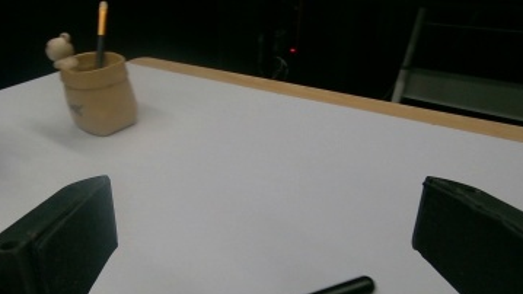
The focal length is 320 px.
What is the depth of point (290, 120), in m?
0.381
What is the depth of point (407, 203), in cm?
25.5
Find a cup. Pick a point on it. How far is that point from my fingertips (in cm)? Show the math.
Where the fingertips would meet: pixel (260, 198), depth ≈ 11.2 cm
Cup: pixel (101, 102), depth ≈ 34.2 cm
Ahead = object depth − fingertip depth = 34.2 − 11.2 = 23.0 cm
Right of the fingertips ≈ -15.4 cm
Down from the fingertips ≈ -8.8 cm
Distance = √(ahead² + right² + down²) = √(23.0² + (-15.4)² + (-8.8)²) = 29.0 cm
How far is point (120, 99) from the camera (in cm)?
35.4
